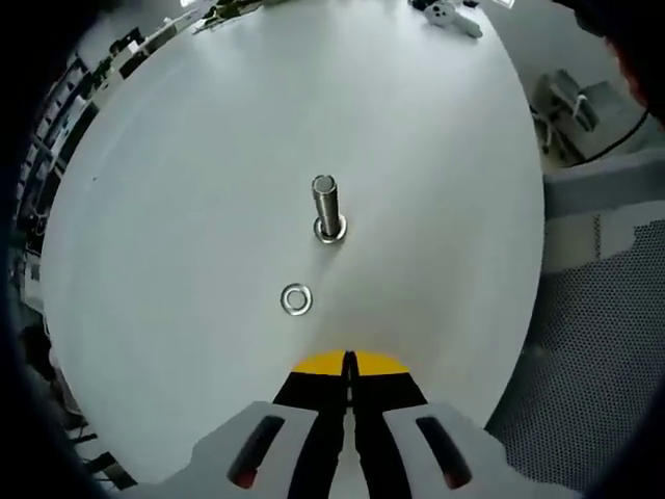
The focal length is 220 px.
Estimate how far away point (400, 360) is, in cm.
12.3
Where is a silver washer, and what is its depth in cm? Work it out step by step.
Position in the image: (296, 288)
Edge pixels: (296, 283), (296, 315)
Apparent span = 315 - 283 = 32 px
Real span: about 2.0 cm
Depth = focal length * real span / apparent span = 220 * 2.0 / 32 = 13.8 cm
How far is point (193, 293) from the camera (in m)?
0.130
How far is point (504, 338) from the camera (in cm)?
12.4
